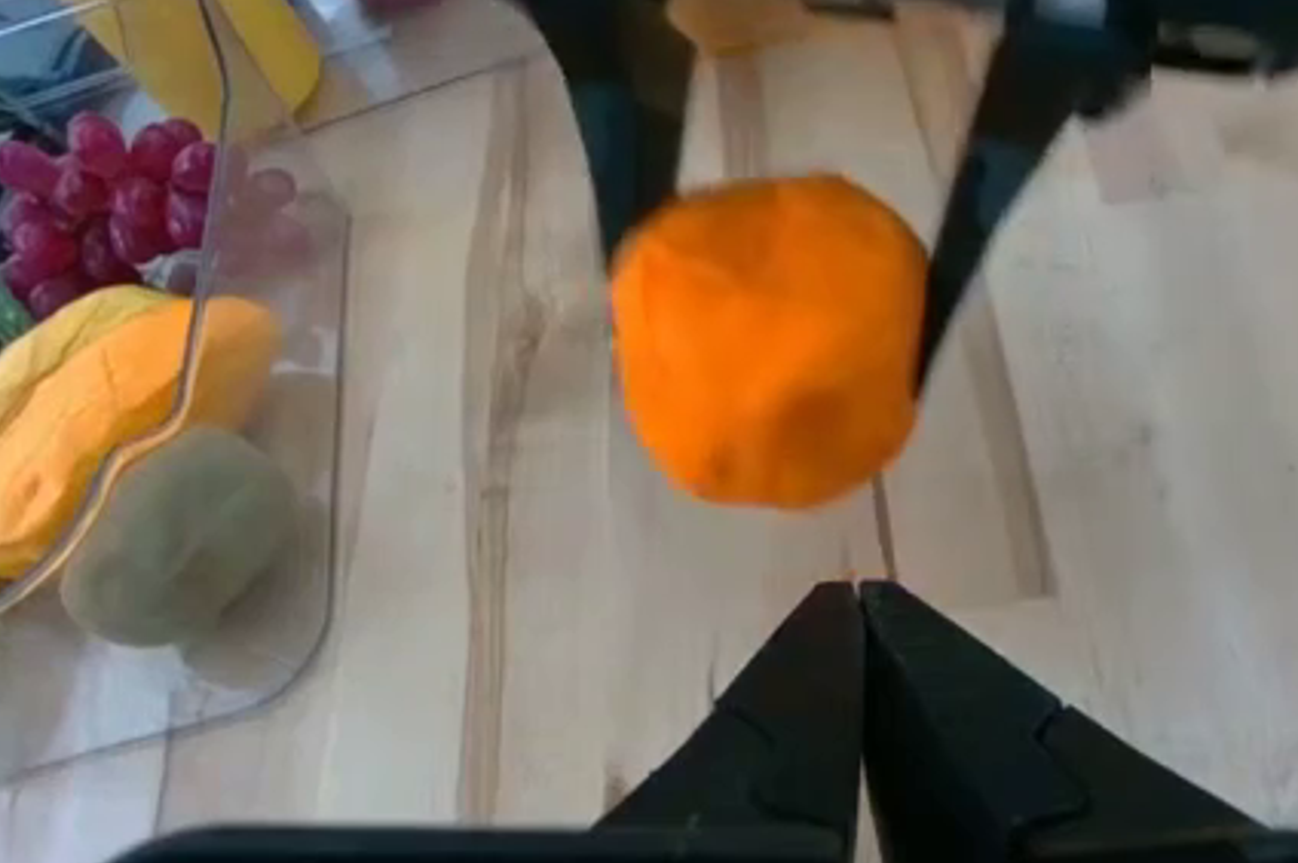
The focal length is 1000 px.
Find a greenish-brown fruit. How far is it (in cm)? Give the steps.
Location: (197, 521)
Endpoints: (114, 487), (234, 595)
Apparent span = √((234 − 114)² + (595 − 487)²) = 161 px
Physical span ≈ 4.7 cm
Distance from the camera = focal length × physical span ÷ apparent span = 1000 × 4.7 ÷ 161 = 29.2 cm
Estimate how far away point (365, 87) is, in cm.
45.1
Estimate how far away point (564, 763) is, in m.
0.278
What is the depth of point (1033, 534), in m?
0.283
